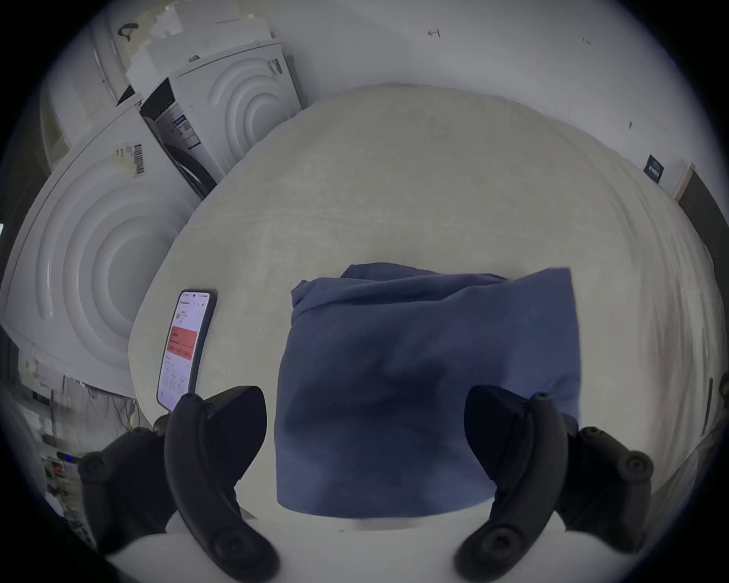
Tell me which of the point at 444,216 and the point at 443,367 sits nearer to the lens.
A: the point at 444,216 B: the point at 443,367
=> B
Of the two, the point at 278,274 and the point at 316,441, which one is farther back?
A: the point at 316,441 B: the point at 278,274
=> B
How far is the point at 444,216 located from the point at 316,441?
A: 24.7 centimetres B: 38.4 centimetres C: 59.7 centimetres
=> A
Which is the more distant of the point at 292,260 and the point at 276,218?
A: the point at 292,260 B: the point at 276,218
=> B
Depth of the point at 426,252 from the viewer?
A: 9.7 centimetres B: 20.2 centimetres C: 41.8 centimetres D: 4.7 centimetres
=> B
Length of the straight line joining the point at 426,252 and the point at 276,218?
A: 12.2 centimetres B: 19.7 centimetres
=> B
